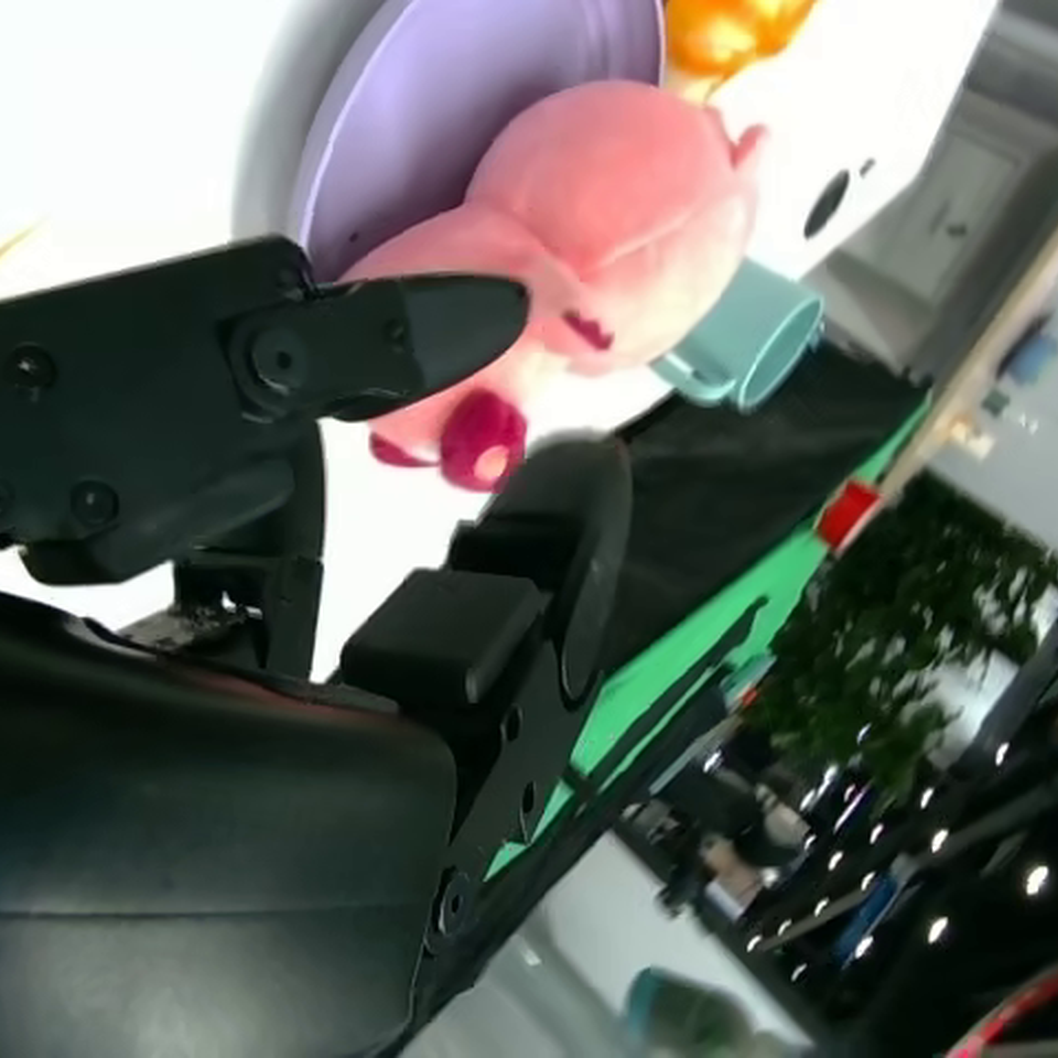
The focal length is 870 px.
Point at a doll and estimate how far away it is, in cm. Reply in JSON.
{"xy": [618, 199], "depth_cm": 29.8}
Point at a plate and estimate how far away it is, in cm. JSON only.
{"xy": [455, 91], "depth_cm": 31.7}
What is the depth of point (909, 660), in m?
3.813
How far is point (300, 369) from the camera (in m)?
0.089
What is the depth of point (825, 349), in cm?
113.3
